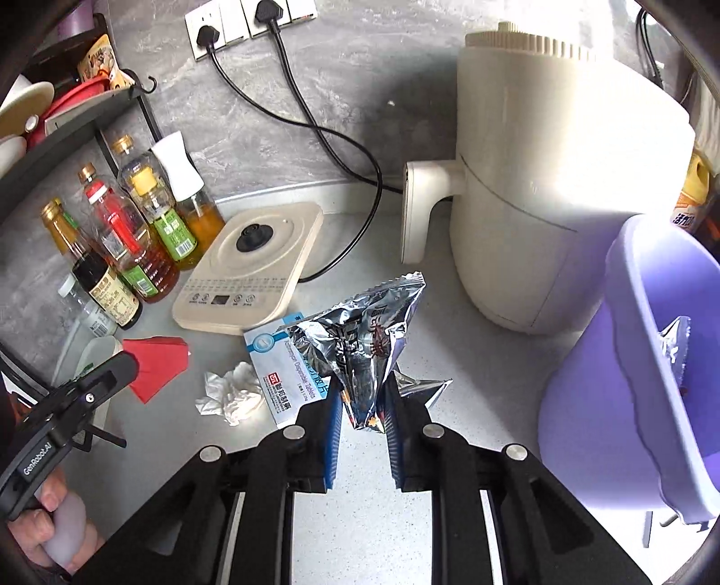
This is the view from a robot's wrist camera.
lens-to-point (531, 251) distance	6.6 inches
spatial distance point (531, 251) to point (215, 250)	15.2 inches
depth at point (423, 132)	12.0 inches
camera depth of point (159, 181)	11.6 inches
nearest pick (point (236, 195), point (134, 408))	point (134, 408)
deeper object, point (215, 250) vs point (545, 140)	point (215, 250)
